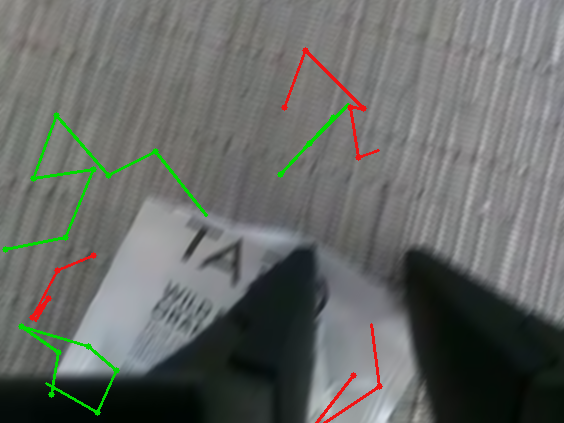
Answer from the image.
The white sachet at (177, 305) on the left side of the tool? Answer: yes
